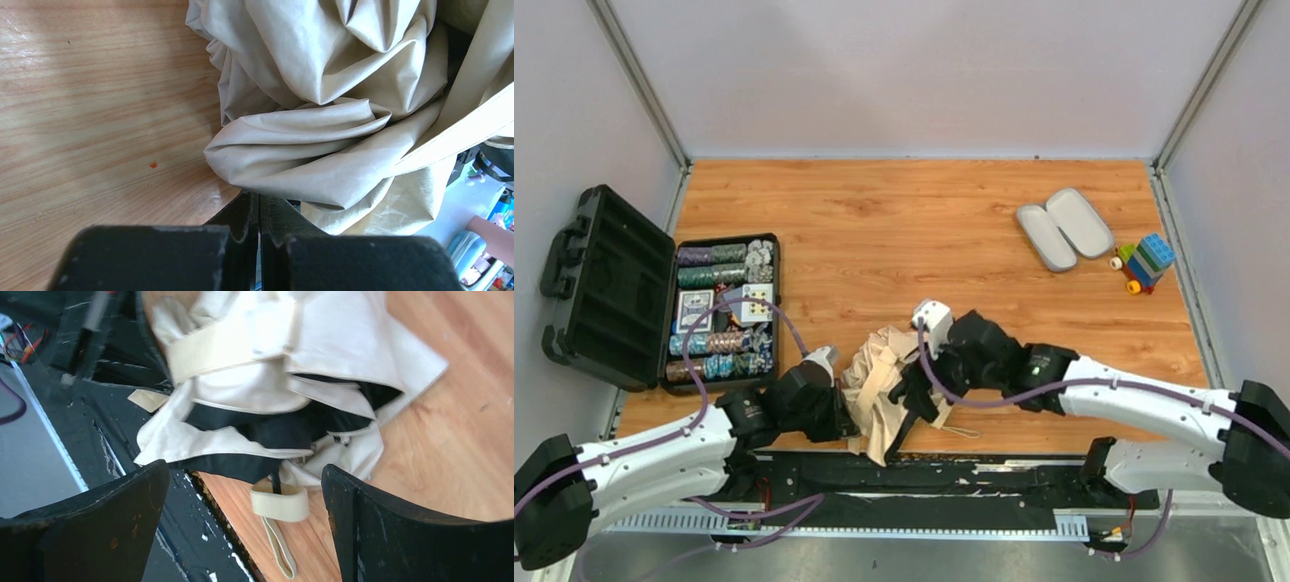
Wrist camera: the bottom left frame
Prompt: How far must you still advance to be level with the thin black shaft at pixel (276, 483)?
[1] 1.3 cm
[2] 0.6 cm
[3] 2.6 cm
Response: 3

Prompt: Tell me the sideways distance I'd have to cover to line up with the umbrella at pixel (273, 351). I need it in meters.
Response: Right 0.016 m

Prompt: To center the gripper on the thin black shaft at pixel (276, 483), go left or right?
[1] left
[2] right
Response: 2

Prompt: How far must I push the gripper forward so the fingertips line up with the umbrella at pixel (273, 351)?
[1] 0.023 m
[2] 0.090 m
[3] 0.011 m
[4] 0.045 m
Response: 4

